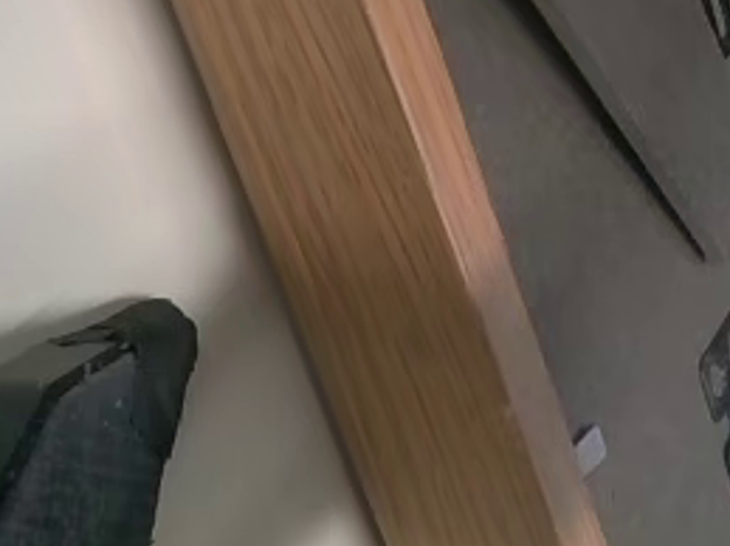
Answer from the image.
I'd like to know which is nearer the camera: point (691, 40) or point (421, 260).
Point (421, 260)
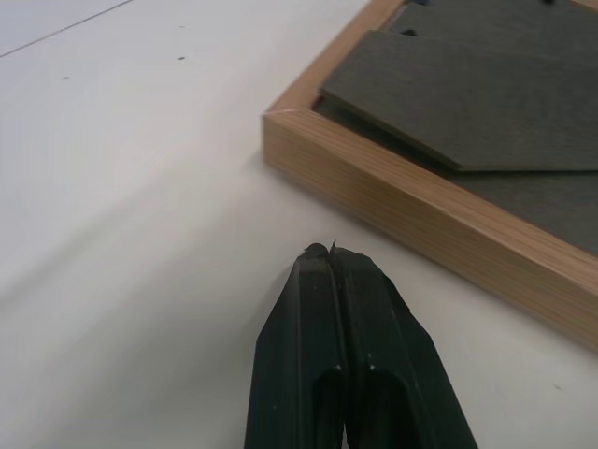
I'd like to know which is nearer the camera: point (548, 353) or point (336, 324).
Point (336, 324)
